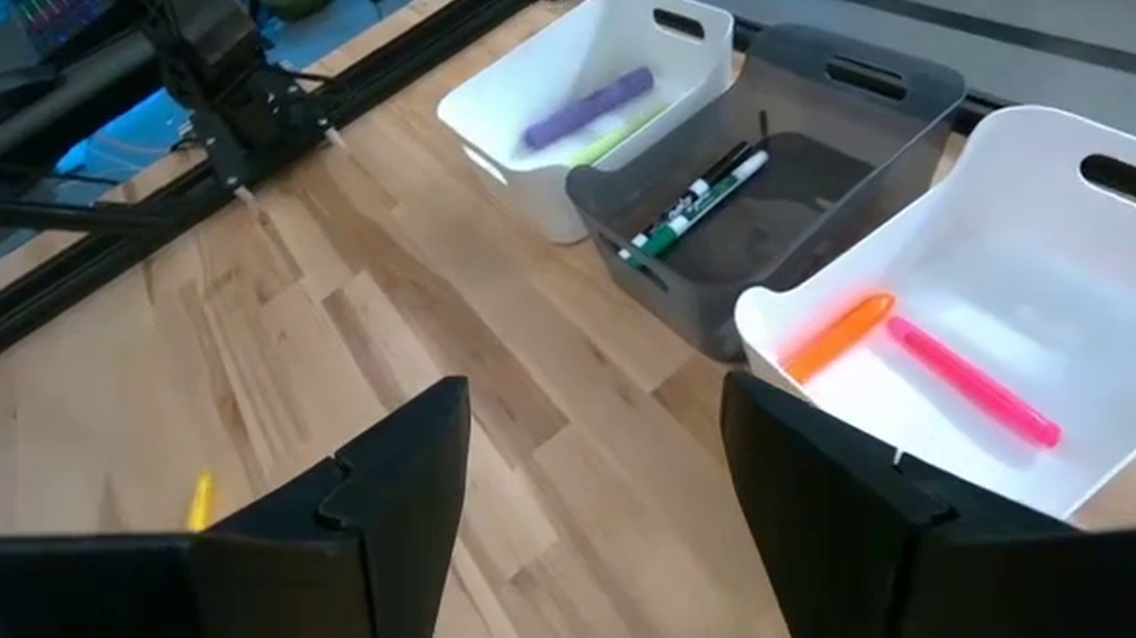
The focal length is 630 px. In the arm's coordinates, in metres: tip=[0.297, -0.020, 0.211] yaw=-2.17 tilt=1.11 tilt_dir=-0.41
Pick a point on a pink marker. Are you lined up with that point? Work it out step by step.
Pink marker: pixel (973, 387)
Going straight down, the gripper lands: below the picture
Offset right in the picture ≈ 0.127 m
Offset up in the picture ≈ 0.103 m
Picture right, in the arm's axes = (cos(yaw), sin(yaw)) = (cos(-2.17), sin(-2.17)) = (-0.564, -0.826)
Picture up, in the arm's axes = (-sin(yaw), cos(yaw)) = (0.826, -0.564)
Move = offset right * picture right + offset up * picture up = 0.127 * (-0.564, -0.826) + 0.103 * (0.826, -0.564) = (0.013, -0.163) m
Goal = tip + move = (0.297, -0.020) + (0.013, -0.163) = (0.310, -0.183) m
Length of the move = sqrt(0.013^2 + (-0.163)^2) = 0.164 m
Lined up (within 0.02 m)? 0.164 >= 0.02, so no
